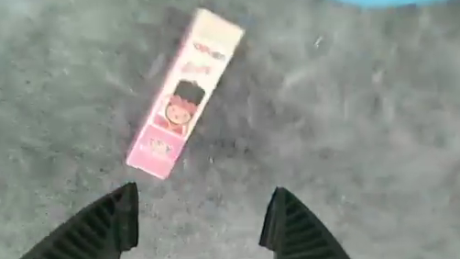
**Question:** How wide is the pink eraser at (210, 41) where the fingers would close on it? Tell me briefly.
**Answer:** The pink eraser at (210, 41) has a width of 0.6 in.

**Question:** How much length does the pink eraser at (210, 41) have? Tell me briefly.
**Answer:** The longest visible dimension of the pink eraser at (210, 41) is 2.3 in.

